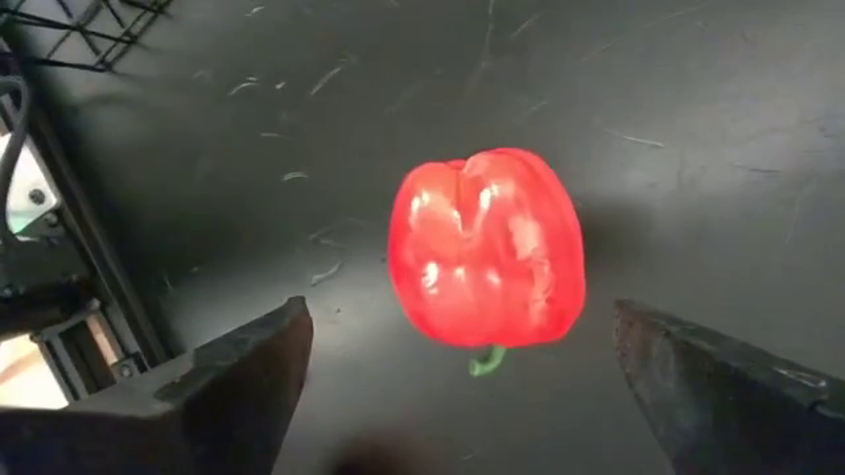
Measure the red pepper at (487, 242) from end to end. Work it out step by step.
Physical size ≈ 7.3 cm
Endpoints: (487, 151), (487, 345)
Apparent size = 345 - 151 = 194 px
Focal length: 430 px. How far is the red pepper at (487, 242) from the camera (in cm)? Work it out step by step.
Distance from the camera = focal length * physical size / apparent size = 430 * 7.3 / 194 = 16.2 cm
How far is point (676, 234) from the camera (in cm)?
19.6
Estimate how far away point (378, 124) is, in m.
0.221
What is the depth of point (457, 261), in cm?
15.2
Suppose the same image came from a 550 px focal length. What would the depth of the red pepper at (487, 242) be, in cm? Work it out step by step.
Distance from the camera = focal length * physical size / apparent size = 550 * 7.3 / 194 = 20.7 cm
